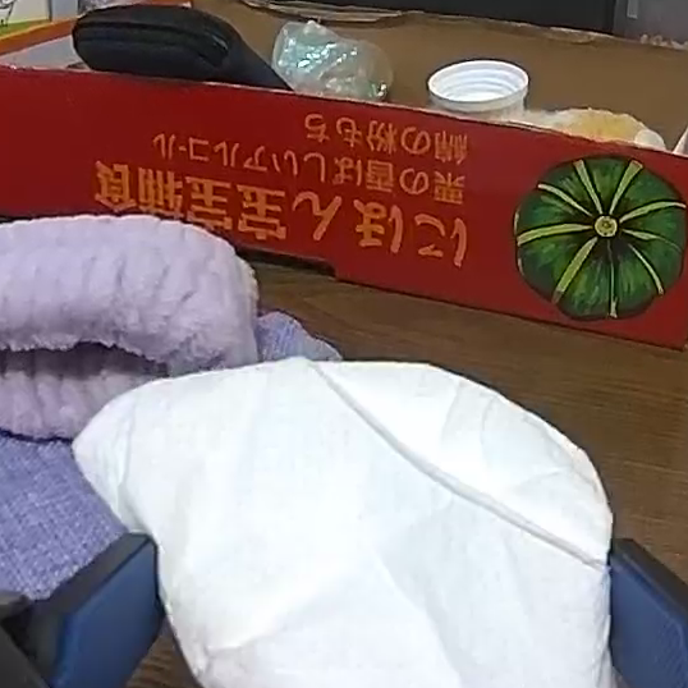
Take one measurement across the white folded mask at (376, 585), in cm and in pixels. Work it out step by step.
True span ≈ 6.4 cm
Edge pixels: (162, 592), (609, 579)
Span in pixels = sqrt((609 - 162)^2 + (592 - 579)^2) = 447 px
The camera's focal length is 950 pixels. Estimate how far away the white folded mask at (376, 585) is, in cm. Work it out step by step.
Depth = focal length * true span / span in pixels = 950 * 6.4 / 447 = 13.6 cm
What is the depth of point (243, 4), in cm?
55.4
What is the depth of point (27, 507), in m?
0.219
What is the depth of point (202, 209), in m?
0.359
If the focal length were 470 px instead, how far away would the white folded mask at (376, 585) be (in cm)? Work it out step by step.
Depth = focal length * true span / span in pixels = 470 * 6.4 / 447 = 6.7 cm
